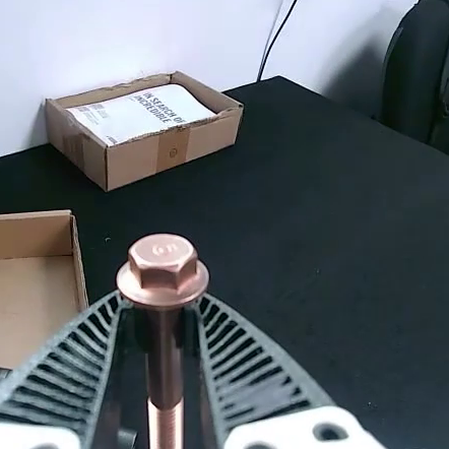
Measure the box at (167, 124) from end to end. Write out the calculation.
Real size ≈ 21.0 cm
Edges: (58, 149), (242, 108)
Size in the image = √((242 − 58)² + (149 − 108)²) = 189 px
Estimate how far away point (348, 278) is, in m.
0.410
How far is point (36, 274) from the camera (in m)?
0.342
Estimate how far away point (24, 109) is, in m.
0.472
